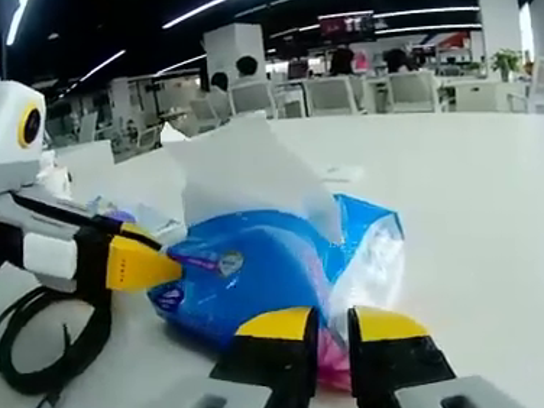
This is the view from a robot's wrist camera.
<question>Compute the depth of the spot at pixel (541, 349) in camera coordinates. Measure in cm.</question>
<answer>10</answer>
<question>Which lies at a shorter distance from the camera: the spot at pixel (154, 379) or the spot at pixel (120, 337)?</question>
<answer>spot at pixel (154, 379)</answer>
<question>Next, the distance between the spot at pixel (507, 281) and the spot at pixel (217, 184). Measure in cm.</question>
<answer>19</answer>
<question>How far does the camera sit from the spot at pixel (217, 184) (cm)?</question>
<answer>18</answer>
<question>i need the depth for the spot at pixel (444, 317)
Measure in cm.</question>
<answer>14</answer>
